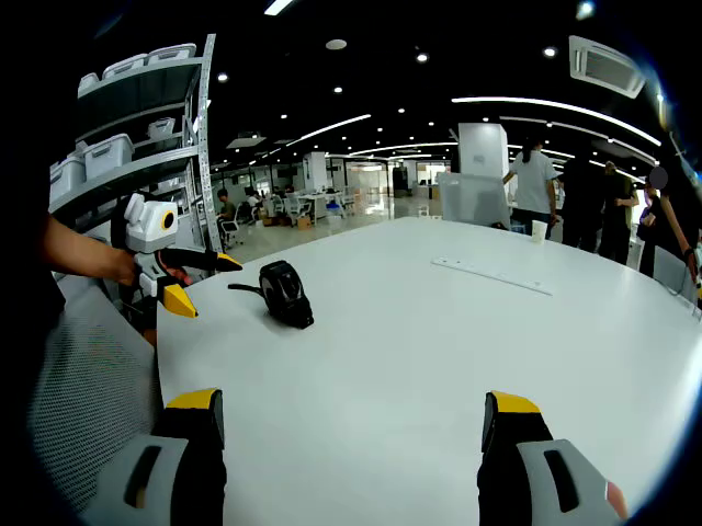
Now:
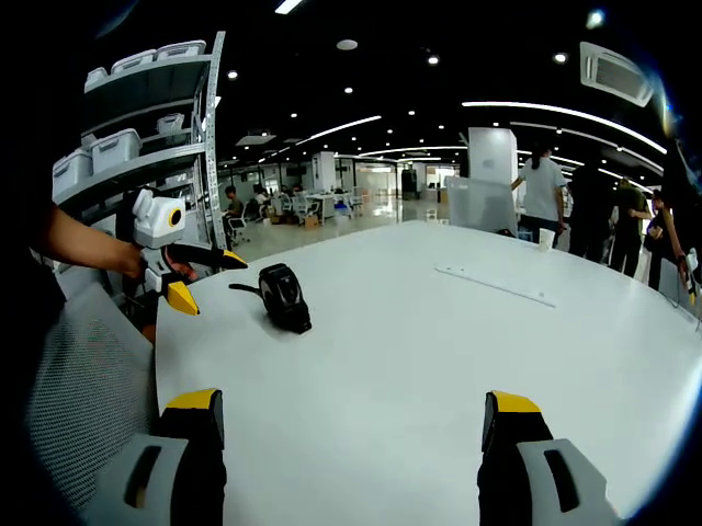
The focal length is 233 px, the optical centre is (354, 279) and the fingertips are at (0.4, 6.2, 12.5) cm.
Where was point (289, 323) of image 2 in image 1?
[291, 319]
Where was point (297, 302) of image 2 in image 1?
[299, 298]
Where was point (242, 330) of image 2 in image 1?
[243, 329]
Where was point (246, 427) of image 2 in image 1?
[247, 427]
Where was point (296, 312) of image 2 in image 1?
[298, 308]
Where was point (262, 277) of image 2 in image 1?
[263, 275]
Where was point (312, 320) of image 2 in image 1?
[314, 315]
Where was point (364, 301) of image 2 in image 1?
[364, 296]
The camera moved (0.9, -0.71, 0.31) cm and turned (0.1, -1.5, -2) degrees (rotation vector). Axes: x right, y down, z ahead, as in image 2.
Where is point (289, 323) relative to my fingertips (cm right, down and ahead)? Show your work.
In image 1: (291, 319)
Lens distortion: small
With the camera's turn undone = (291, 319) rotated by (-0.1, 1.5, 2) degrees = (296, 317)
Parallax in x = 296 - 289 = 7 px, too small to triangulate
Depth ≈ 32.0 cm
Right of the camera ≈ -9.4 cm
Down from the camera ≈ 6.4 cm
Offset = (right, down, depth) - fingertips = (-9.4, 6.4, 32.0) - (0.4, 6.2, 12.5) = (-9.8, 0.2, 19.5) cm
Between the fingers? no
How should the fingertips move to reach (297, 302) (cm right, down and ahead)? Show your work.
In image 1: (299, 298)
Lens distortion: small
With the camera's turn undone = (299, 298) rotated by (-0.1, 1.5, 2) degrees = (305, 296)
Parallax in x = 305 - 297 = 8 px, too small to triangulate
Depth ≈ 31.7 cm
Right of the camera ≈ -7.9 cm
Down from the camera ≈ 3.3 cm
Offset = (right, down, depth) - fingertips = (-7.9, 3.3, 31.7) - (0.4, 6.2, 12.5) = (-8.3, -2.9, 19.2) cm
Between the fingers? no
